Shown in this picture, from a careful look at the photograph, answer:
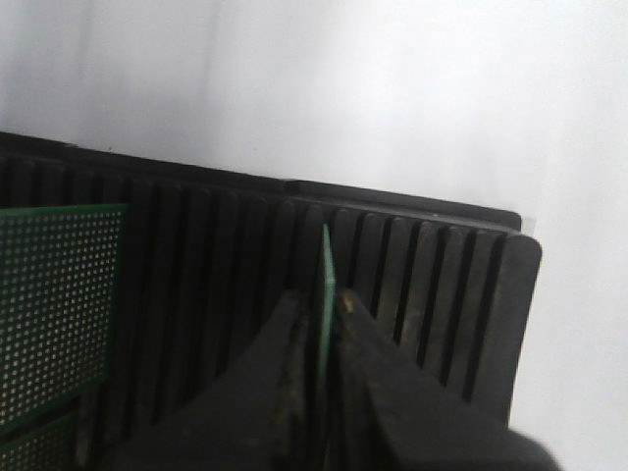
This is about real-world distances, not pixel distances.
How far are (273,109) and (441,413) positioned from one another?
151 mm

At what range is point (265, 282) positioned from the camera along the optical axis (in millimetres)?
160

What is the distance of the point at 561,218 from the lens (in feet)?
0.648

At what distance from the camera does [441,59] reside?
0.195 m

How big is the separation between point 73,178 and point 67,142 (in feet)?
0.137

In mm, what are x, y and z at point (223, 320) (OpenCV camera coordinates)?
(-30, 35, 160)

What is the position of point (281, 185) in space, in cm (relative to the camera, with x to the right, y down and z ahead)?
(-1.3, -1.1, 18.5)

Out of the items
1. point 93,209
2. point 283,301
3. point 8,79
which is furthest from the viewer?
point 8,79

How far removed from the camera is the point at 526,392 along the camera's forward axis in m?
0.198

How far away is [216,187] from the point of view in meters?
0.159

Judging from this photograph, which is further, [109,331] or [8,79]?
[8,79]

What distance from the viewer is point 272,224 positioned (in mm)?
159

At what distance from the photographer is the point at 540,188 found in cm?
19.7

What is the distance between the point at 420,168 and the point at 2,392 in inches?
6.17

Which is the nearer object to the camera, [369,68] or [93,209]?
[93,209]

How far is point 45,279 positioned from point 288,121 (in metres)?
0.104

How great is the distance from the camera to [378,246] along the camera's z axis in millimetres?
159

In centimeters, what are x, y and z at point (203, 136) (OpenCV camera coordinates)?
(-4.4, -3.1, 19.2)

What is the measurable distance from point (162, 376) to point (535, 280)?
0.422 feet

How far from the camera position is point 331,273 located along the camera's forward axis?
4.38 inches

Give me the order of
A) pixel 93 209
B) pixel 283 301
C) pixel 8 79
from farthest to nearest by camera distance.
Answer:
pixel 8 79 > pixel 93 209 > pixel 283 301

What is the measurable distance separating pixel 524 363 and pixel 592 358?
2.8cm

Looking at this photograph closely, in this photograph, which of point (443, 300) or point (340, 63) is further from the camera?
point (340, 63)
